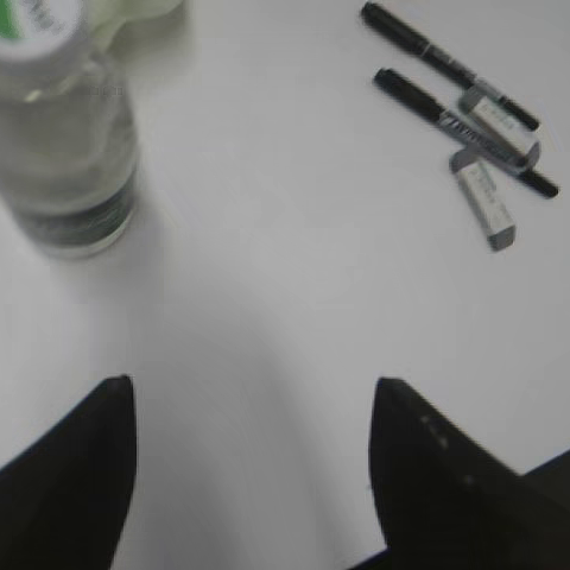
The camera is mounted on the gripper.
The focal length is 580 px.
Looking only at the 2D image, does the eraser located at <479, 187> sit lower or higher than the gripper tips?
In the 2D image, the eraser located at <479, 187> appears higher than the gripper tips.
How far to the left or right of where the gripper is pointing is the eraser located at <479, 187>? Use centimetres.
Best guess: 14.1cm right.
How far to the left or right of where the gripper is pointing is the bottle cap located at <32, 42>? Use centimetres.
Best guess: 5.6cm left.
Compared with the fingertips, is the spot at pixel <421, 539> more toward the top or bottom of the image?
The spot at pixel <421, 539> is nearer the bottom of the image than the fingertips.
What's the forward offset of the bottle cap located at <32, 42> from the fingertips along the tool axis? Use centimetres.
About 6.1cm along the axis.
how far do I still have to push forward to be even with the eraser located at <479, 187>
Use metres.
It's 0.249m.
